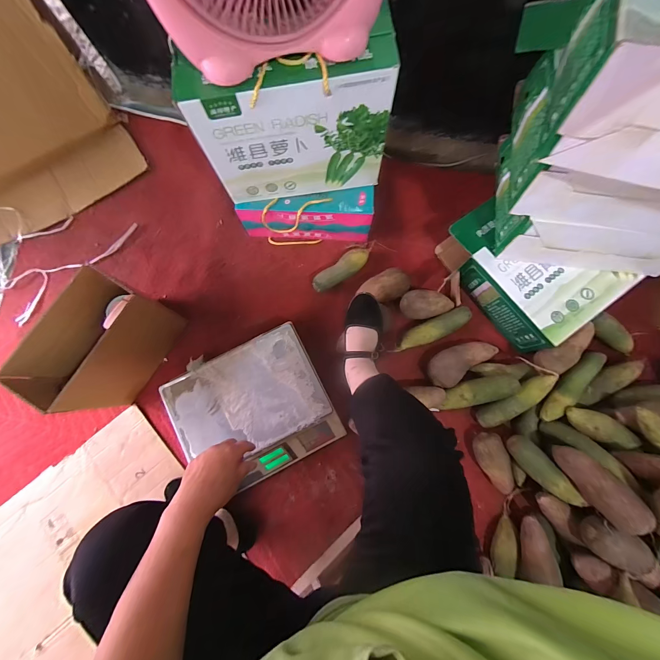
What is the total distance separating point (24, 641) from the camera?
27.42 inches

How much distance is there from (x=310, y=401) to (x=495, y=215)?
631 mm

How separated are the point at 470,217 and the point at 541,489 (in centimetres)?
67.0

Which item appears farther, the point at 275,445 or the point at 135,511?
the point at 275,445

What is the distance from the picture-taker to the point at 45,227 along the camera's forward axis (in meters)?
0.873

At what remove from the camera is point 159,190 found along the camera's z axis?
92.2 cm

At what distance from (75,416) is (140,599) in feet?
2.157

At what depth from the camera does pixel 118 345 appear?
2.049 ft

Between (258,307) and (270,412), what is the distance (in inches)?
12.18

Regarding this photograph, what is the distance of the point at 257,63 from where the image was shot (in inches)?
18.37

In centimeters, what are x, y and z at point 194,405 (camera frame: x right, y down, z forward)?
(-30.7, 17.2, 67.3)

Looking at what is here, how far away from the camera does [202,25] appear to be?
1.328 ft

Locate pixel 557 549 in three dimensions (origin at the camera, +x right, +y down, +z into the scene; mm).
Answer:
(507, 490, 662)

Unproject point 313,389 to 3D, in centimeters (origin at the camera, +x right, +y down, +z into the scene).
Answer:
(-3.7, 13.7, 68.0)

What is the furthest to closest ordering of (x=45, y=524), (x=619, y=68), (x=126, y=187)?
(x=126, y=187) > (x=45, y=524) > (x=619, y=68)

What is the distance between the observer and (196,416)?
0.670m

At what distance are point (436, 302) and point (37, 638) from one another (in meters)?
1.247

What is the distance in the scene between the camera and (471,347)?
0.741m

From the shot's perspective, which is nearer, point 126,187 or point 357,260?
point 357,260

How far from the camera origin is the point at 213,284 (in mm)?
831

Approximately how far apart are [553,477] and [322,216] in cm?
78.6

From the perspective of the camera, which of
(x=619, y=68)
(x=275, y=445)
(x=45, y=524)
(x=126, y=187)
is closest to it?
(x=619, y=68)
